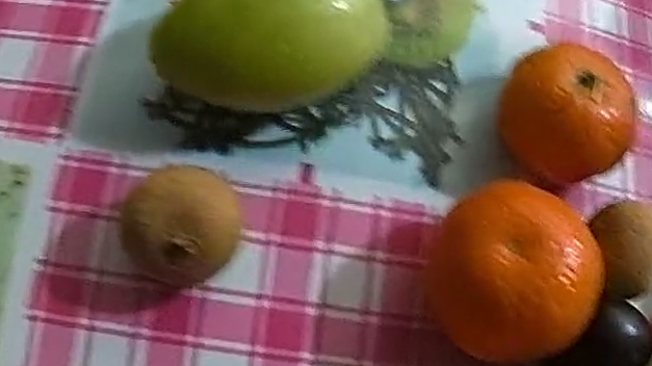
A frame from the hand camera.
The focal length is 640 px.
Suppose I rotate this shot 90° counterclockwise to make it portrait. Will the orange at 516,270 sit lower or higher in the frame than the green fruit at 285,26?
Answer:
higher
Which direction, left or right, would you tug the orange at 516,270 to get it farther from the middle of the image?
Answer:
right
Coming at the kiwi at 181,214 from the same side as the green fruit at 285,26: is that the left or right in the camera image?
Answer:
right
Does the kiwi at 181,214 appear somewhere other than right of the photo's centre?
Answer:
yes
